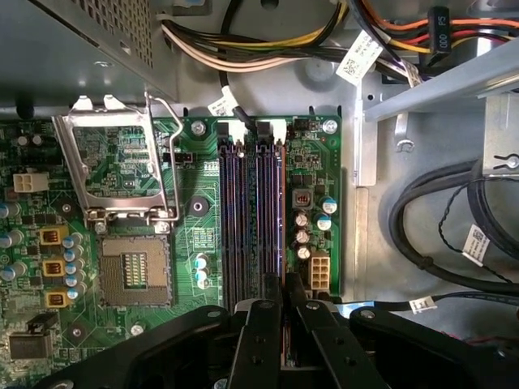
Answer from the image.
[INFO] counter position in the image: Not visible
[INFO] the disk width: Not in view
